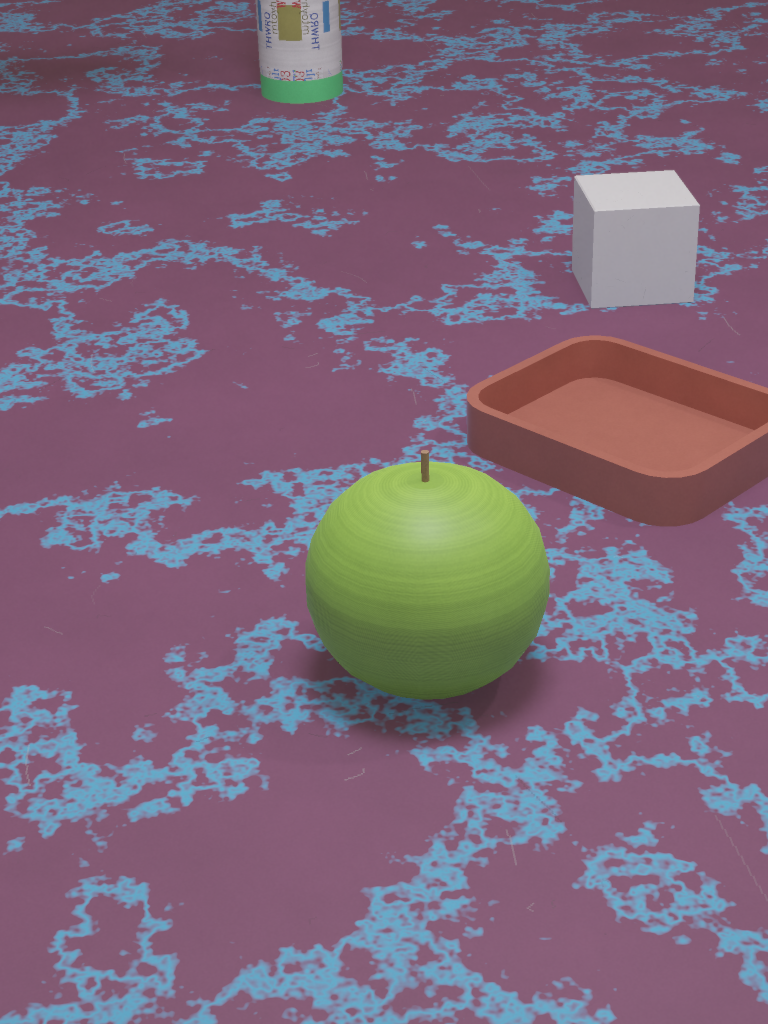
Is point (549, 240) more in the foreground than point (694, 387)?

No

So how far away from us is the block at (634, 239) in this picture? Round it.

I'd say 82 cm.

Let me know the depth of point (605, 993). Round it.

That's 45 cm.

what depth is the tray at (625, 423) at
Round it.

73 cm or so.

Could you tell me how far apart point (549, 240) and the tray at (625, 423) really are? Round it.

Best guess: 22 cm.

